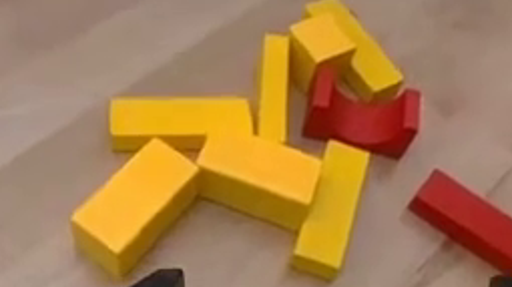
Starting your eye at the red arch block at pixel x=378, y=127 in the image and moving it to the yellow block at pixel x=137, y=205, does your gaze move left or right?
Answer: left
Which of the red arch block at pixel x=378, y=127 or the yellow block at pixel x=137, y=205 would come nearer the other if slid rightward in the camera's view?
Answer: the yellow block
